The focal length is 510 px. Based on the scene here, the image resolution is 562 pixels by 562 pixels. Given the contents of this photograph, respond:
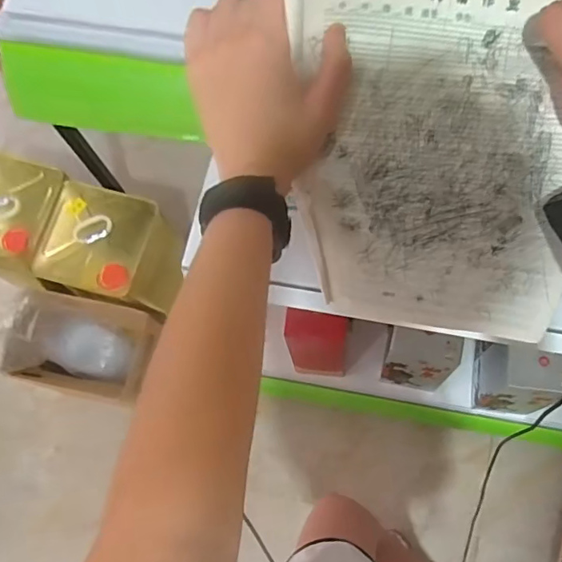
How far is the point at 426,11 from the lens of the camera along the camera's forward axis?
33.5cm

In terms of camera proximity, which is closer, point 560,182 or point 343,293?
point 560,182

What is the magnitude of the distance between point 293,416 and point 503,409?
57.8 centimetres

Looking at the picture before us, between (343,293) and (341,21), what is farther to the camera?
(343,293)

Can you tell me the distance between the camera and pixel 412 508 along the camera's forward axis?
4.000 feet

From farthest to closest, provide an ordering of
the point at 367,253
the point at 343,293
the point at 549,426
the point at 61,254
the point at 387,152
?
the point at 61,254, the point at 549,426, the point at 343,293, the point at 367,253, the point at 387,152

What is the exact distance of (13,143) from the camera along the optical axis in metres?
1.75

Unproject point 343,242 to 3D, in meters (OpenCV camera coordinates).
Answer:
(0.057, -0.028, 0.432)

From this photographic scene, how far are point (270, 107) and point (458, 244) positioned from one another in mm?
169

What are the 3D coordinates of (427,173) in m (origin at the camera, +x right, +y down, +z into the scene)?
(0.105, -0.071, 0.361)

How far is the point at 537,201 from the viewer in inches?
13.61

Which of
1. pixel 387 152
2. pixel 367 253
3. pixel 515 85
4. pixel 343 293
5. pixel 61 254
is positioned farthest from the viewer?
pixel 61 254

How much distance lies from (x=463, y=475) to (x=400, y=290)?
962mm

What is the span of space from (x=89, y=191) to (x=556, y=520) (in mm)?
1368

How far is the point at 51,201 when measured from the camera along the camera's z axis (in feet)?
4.21

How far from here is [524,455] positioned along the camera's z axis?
1.19 m

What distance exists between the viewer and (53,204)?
1.28 m

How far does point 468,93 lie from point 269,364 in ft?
3.26

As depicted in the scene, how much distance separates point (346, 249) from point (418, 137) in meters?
0.12

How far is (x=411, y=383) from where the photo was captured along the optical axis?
1.15 metres

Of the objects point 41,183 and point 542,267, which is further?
point 41,183

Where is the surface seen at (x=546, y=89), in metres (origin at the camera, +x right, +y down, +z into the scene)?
(0.168, -0.116, 0.322)

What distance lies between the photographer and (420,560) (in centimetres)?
113.8
